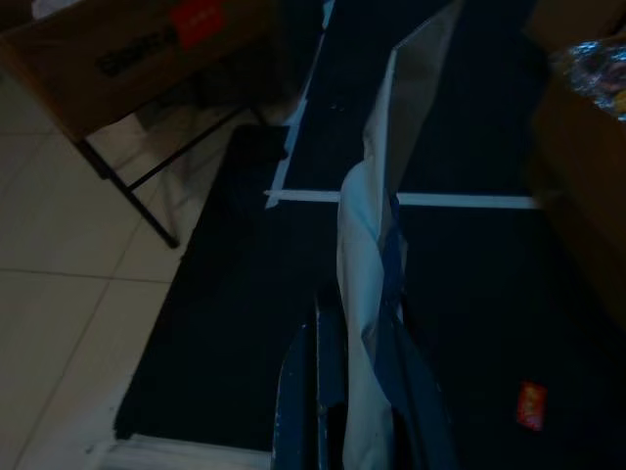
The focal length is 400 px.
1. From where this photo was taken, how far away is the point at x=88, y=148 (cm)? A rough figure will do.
90 centimetres
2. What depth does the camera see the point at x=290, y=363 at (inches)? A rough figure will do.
3 inches
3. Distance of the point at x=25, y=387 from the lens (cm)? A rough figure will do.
89 centimetres
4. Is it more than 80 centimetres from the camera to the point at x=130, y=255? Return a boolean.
True
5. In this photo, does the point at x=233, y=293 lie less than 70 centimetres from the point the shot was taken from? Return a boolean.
False
